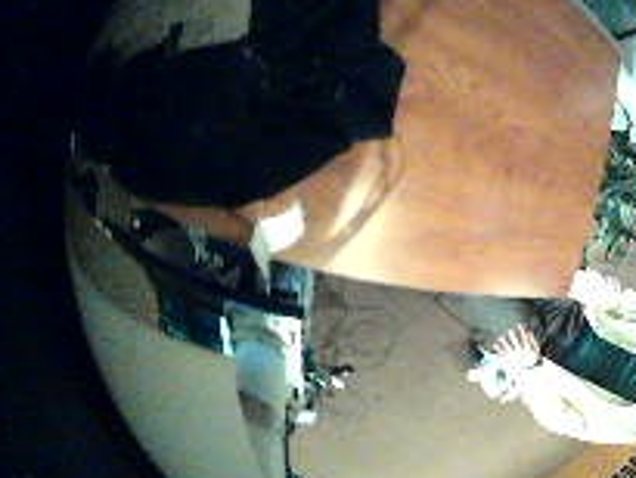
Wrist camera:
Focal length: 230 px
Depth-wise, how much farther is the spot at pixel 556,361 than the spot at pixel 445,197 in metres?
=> 0.171 m
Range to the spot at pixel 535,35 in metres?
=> 0.167 m
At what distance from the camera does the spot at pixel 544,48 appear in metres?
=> 0.167 m
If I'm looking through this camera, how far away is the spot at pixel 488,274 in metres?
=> 0.281 m
